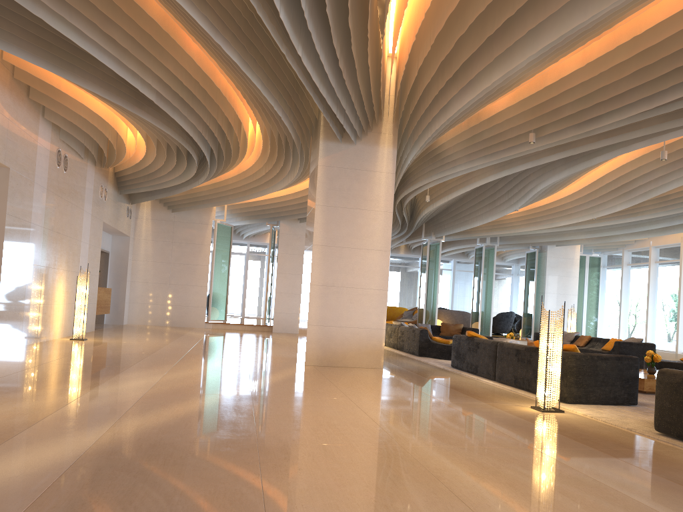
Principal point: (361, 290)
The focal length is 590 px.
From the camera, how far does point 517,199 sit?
43.6ft

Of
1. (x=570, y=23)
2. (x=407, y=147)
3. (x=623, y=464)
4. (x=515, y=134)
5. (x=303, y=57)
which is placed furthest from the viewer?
(x=407, y=147)

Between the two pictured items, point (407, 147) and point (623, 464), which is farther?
point (407, 147)

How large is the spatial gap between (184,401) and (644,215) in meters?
12.5

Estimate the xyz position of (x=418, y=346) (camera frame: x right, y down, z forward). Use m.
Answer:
(1.16, 1.16, 12.18)

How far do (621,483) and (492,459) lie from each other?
79 cm

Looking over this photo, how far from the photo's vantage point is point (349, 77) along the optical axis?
24.3 feet

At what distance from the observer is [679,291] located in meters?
17.5

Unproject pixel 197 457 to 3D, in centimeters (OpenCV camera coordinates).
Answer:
(-97, 99, 349)

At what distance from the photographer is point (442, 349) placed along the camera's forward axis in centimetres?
1183

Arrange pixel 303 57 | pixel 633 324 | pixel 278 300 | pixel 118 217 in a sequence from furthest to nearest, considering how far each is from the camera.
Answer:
1. pixel 633 324
2. pixel 278 300
3. pixel 118 217
4. pixel 303 57

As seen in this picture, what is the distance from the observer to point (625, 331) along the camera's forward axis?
20.2m

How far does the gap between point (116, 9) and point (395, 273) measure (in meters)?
21.6

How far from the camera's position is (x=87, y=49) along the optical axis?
6351 mm

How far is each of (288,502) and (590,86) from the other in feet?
21.2

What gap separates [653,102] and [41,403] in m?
7.11

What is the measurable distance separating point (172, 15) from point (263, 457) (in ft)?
16.3

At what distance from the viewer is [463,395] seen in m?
6.94

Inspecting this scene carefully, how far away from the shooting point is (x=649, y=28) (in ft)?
19.4

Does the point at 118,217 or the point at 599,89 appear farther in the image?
the point at 118,217

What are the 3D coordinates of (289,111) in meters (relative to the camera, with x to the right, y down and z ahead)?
(-1.03, -2.55, 8.45)

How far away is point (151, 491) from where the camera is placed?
2.83 meters

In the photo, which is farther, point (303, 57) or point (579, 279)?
point (579, 279)
